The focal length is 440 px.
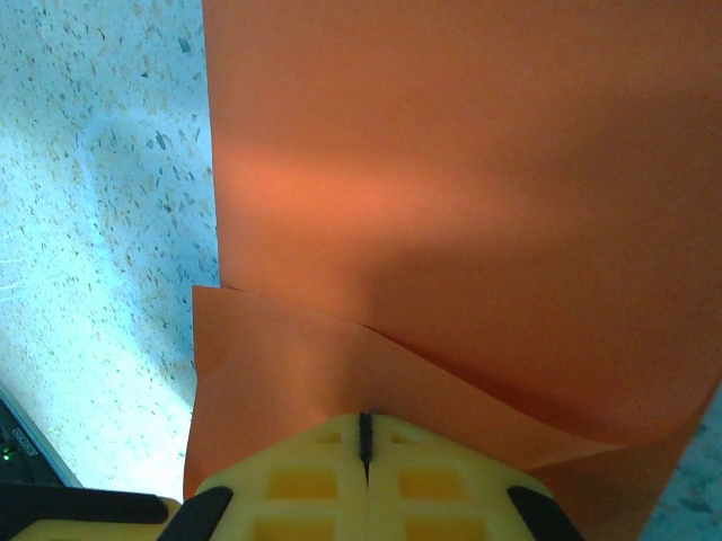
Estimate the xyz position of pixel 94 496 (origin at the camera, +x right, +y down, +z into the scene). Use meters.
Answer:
(-0.059, 0.049, 0.097)

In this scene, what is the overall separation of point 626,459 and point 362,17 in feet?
0.249

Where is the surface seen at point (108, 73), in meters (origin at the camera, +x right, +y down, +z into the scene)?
(-0.070, -0.056, 0.121)

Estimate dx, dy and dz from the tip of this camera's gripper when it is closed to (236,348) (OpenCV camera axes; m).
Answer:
(-0.035, -0.015, 0.023)

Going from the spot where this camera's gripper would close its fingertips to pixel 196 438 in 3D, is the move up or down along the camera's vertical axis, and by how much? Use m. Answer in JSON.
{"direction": "down", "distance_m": 0.018}

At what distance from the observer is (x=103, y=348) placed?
19.2 cm

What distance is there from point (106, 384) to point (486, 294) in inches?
7.86

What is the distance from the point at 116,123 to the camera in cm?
12.6

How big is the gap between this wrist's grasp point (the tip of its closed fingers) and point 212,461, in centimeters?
6.9

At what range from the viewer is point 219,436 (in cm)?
13.2

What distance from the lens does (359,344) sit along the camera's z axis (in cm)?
8.8

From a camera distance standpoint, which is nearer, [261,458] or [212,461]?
[261,458]

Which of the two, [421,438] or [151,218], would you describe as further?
[151,218]

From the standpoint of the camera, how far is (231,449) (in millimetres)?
129

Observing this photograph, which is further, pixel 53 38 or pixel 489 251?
pixel 53 38

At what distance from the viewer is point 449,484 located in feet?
0.227

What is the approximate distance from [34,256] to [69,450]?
15.9 cm

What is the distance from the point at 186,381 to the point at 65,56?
10.8 centimetres

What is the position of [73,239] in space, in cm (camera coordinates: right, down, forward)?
(-11.5, -1.4, 17.5)

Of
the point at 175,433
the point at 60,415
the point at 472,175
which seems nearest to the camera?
the point at 472,175

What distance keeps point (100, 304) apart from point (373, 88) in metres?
0.157

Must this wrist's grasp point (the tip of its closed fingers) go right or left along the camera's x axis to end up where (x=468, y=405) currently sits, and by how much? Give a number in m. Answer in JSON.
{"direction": "right", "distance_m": 0.017}

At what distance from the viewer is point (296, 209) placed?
0.089 meters

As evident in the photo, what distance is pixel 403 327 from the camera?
0.266 feet

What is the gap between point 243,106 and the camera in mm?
90

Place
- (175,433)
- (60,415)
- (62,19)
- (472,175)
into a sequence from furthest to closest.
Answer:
(60,415) > (175,433) > (62,19) > (472,175)
